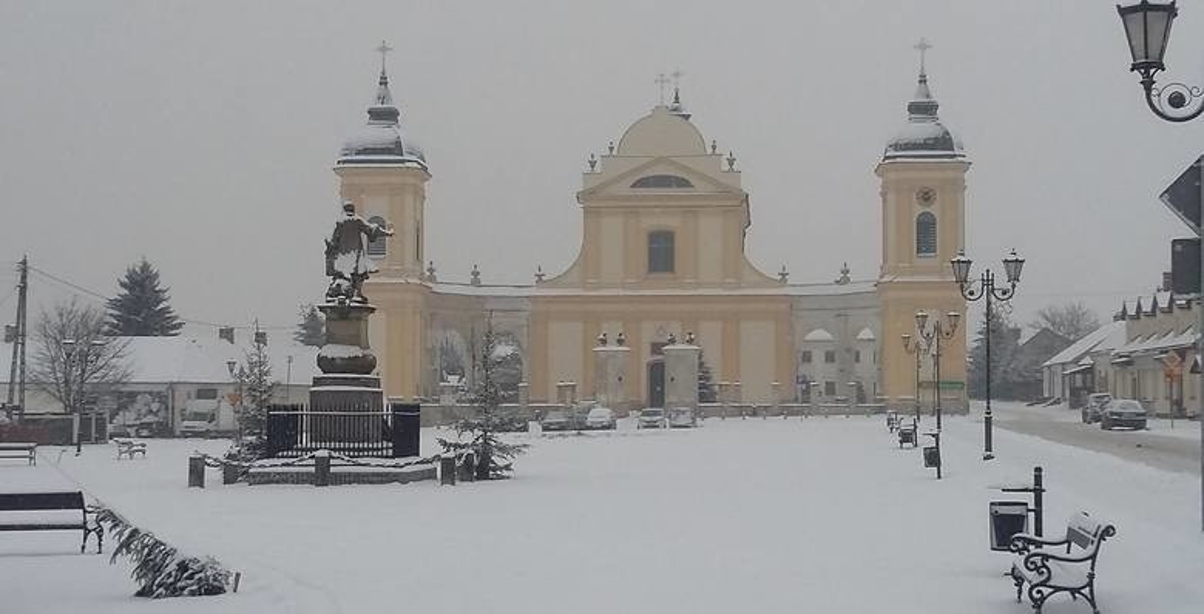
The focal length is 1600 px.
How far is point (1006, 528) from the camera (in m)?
12.141
